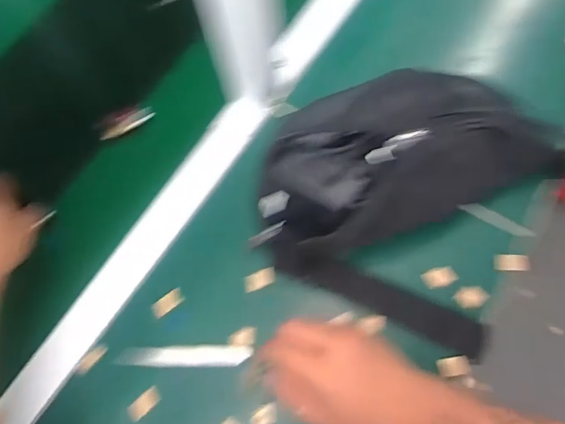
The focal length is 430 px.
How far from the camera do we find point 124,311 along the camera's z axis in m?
0.42

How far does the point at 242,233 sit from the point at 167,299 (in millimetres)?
97

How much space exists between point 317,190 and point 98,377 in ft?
0.86

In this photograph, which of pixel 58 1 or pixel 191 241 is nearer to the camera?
pixel 191 241

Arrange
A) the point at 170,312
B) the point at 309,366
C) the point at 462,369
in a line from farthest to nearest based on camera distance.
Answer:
the point at 170,312 > the point at 462,369 > the point at 309,366

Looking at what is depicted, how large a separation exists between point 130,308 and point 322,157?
232mm

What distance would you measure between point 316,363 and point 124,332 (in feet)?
0.63

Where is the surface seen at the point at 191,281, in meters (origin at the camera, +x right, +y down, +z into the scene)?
(-0.090, 0.069, 0.430)

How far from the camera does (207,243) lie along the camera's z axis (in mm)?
437

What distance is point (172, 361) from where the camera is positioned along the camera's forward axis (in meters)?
0.39

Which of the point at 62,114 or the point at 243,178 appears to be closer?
the point at 243,178

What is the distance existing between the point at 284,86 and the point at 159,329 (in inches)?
11.64

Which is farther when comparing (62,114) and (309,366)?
(62,114)

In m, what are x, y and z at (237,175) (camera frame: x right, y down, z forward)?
(-0.046, -0.038, 0.448)

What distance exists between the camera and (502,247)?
419 mm

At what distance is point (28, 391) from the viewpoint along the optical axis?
0.40 m

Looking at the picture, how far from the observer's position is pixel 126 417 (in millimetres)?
385

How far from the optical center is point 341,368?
33.0cm

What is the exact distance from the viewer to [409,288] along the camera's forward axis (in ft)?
1.36

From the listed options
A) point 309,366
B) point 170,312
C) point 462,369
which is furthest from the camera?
point 170,312

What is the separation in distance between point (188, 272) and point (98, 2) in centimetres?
47.3

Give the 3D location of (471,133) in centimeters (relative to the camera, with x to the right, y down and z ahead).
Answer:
(16.9, -7.0, 38.4)

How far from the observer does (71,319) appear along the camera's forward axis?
1.390 feet
